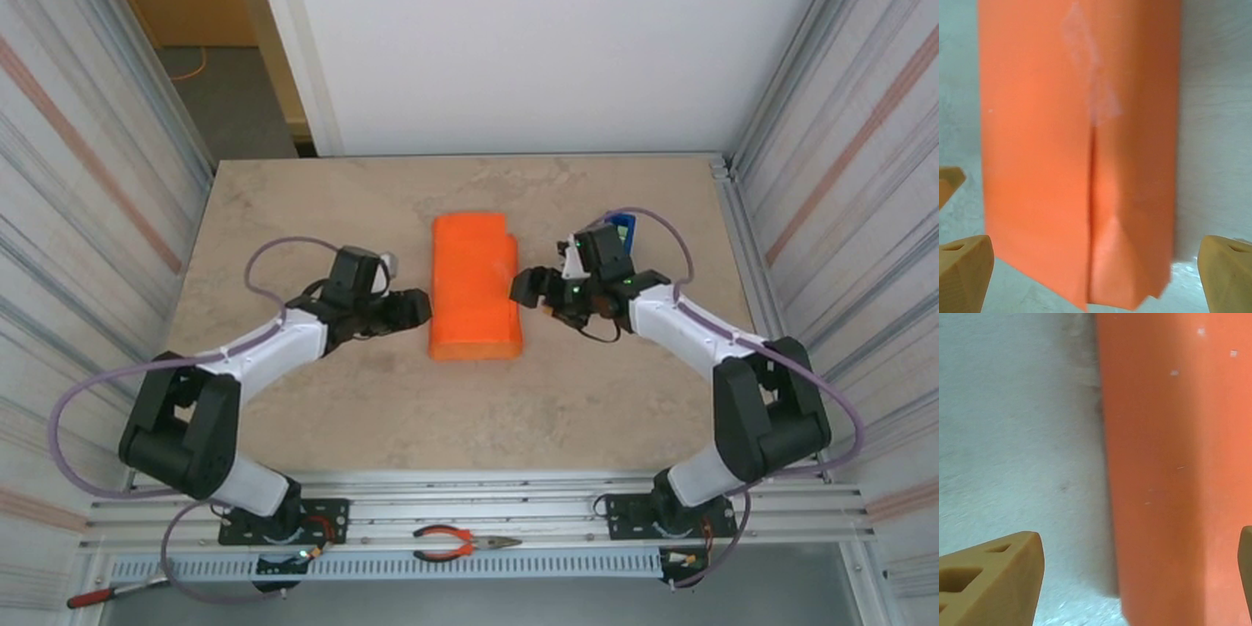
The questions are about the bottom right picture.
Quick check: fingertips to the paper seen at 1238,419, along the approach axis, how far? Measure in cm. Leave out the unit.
4.7
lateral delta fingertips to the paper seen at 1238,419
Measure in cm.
4.0 to the right
